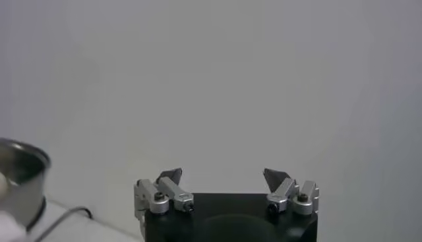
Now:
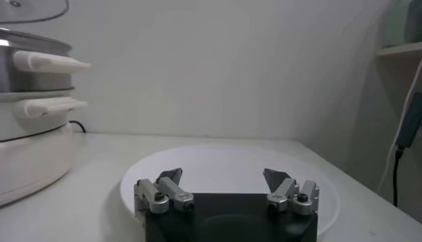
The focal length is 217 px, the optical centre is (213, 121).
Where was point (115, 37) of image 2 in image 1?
[147, 126]
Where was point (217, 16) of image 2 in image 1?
[276, 126]
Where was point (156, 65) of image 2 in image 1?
[185, 170]
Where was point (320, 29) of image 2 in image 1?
out of view
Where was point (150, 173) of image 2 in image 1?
out of view
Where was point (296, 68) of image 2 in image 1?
[401, 230]
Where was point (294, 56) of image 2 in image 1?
[399, 211]
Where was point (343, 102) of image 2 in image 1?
out of view
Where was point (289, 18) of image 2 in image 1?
[397, 149]
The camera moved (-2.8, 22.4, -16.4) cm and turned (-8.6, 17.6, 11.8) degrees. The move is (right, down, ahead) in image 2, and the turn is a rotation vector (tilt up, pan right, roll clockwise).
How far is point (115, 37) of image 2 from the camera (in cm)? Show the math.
Same point in image 1: (147, 126)
Lens distortion: small
With the camera's turn undone = (147, 126) rotated by (8.6, -17.6, -11.8) degrees = (63, 115)
Parallax in y = 115 - 37 = 78 px
Pixels from centre = 115 - 121 = -6 px
Depth = (focal length * move down - pixels from centre * move ahead) / parallax = (217 * 22.4 - (-6) * (-16.4)) / 78 = (4860.8 - 98.4) / 78 = 4762.4 / 78 = 61.1 cm
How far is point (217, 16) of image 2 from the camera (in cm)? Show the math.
Same point in image 1: (276, 126)
Lens distortion: small
With the camera's turn undone = (276, 126) rotated by (8.6, -17.6, -11.8) degrees = (205, 88)
Parallax in y = 88 - 16 = 72 px
Pixels from centre = 88 - 121 = -33 px
Depth = (focal length * move down - pixels from centre * move ahead) / parallax = (217 * 22.4 - (-33) * (-16.4)) / 72 = (4860.8 - 541.2) / 72 = 4319.6 / 72 = 60.0 cm
